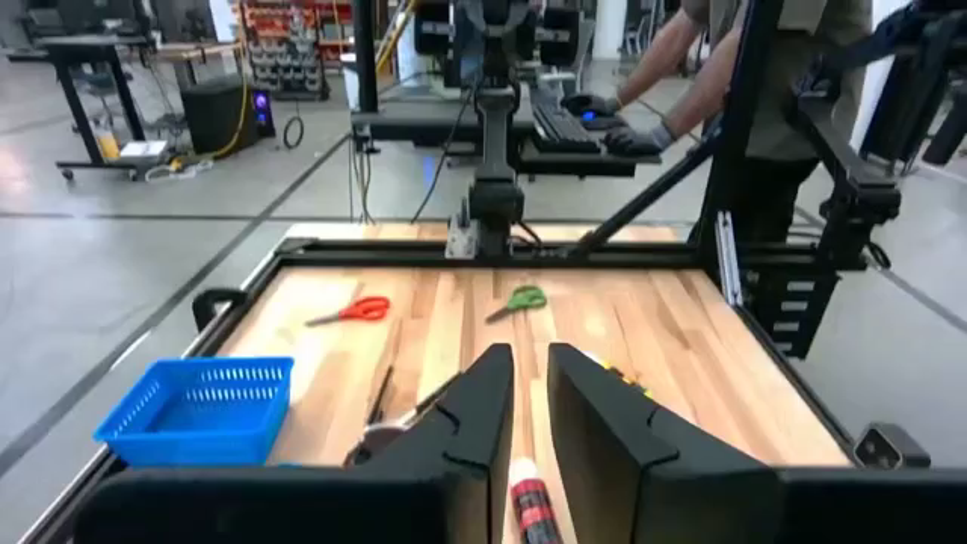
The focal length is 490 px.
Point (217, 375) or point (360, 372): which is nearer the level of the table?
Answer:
Point (360, 372).
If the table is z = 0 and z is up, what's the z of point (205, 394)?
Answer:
~19 mm.
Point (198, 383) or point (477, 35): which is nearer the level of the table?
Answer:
Point (198, 383).
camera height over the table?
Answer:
~413 mm.
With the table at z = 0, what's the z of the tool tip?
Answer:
~340 mm.
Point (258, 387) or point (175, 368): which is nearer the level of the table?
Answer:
Point (258, 387).
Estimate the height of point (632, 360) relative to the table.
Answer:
~0 mm.
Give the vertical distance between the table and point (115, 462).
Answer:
~21 mm.
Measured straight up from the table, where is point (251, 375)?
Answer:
~41 mm.
